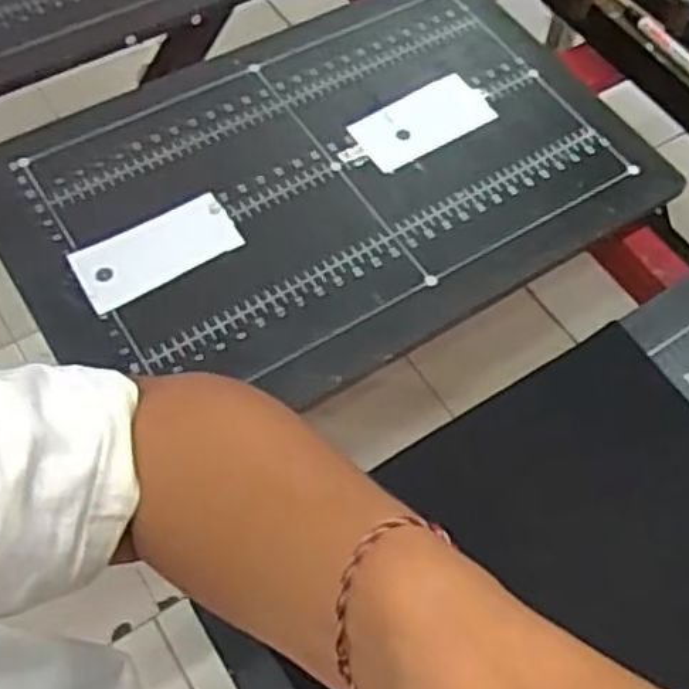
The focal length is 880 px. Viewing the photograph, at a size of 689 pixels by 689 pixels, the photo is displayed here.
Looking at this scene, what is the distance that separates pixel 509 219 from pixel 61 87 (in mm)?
1127

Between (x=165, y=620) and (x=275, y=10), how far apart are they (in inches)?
35.65

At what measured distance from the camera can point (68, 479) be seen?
1.071 feet

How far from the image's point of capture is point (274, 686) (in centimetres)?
61.3

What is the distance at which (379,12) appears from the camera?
0.939 meters

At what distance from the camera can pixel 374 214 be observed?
0.817 meters

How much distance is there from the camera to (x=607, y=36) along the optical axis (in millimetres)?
923

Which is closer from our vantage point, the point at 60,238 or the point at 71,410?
the point at 71,410

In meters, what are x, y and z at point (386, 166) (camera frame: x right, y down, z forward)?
(0.041, -0.175, 0.853)

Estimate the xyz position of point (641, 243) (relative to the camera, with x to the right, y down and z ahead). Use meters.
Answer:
(0.295, -0.101, 0.853)

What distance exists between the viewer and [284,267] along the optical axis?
78.1 centimetres

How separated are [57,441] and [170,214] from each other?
0.516 metres

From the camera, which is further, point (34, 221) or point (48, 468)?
point (34, 221)

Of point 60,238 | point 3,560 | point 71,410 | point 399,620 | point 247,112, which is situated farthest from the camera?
point 247,112

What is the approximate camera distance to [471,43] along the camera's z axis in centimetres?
92.9

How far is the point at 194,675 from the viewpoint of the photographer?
4.371 ft

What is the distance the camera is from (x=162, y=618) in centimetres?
138.4

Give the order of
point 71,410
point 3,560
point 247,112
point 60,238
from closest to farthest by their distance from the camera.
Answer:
point 3,560 < point 71,410 < point 60,238 < point 247,112

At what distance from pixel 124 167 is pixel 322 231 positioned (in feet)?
0.673

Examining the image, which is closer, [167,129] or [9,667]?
[9,667]

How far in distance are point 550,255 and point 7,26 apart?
1.987ft

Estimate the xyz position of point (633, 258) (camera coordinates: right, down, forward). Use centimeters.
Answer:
(27.6, -8.2, 82.2)

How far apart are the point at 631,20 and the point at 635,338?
389 mm
